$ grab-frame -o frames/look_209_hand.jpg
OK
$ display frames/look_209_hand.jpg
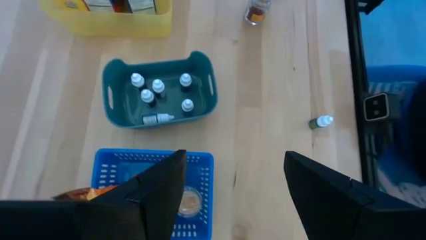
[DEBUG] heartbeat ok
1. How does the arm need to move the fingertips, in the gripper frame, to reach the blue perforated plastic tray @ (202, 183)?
left 2.9 cm, down 13.8 cm, forward 17.2 cm
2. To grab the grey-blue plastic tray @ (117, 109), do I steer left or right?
left
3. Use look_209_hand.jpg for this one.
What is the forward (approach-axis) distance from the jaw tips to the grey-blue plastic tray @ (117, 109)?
about 20.9 cm
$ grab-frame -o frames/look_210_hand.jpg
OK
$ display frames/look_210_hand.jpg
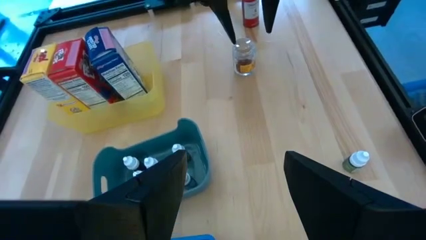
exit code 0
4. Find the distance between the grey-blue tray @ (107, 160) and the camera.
about 30.9 cm
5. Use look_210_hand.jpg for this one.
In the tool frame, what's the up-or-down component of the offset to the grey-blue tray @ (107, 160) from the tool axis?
down 10.2 cm
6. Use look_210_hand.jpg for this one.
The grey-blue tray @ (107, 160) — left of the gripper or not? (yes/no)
yes
